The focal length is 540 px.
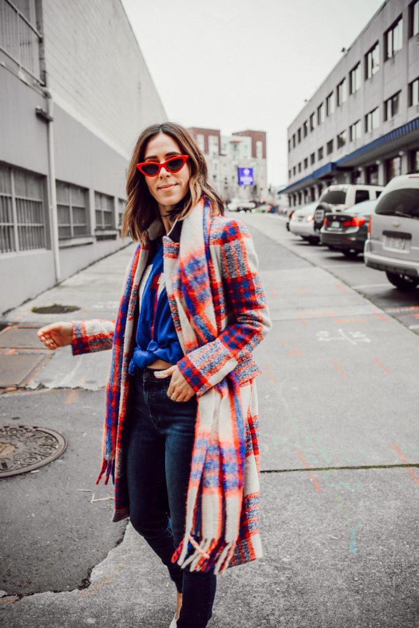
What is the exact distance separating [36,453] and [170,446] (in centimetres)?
240

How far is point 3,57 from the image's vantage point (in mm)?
8914

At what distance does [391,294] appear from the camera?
9.66 meters

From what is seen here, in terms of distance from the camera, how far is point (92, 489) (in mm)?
3455

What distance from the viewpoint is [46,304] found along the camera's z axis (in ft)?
31.4

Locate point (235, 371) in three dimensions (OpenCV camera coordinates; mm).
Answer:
(88, 196, 1852)

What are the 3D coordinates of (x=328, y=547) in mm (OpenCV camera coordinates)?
(614, 1208, 2797)

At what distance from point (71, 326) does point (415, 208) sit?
24.9 feet

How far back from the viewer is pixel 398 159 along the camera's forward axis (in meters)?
26.8

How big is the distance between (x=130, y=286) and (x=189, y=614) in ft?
3.97

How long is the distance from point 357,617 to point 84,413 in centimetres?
301

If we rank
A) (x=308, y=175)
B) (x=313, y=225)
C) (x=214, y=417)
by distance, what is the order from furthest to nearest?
(x=308, y=175) → (x=313, y=225) → (x=214, y=417)

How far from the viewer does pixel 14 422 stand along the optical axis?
14.8 feet

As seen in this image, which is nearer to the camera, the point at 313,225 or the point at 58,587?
the point at 58,587

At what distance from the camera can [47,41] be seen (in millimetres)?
11328

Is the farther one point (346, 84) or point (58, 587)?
point (346, 84)

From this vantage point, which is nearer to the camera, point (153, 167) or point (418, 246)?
point (153, 167)

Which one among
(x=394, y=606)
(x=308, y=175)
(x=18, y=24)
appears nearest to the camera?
(x=394, y=606)

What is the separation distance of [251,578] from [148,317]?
1.46 m

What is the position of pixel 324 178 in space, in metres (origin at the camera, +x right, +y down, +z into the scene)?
(8.72, -10.29, 41.22)

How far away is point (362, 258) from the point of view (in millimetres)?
15055

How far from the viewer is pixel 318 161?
4578 centimetres

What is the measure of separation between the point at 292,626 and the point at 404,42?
28553mm
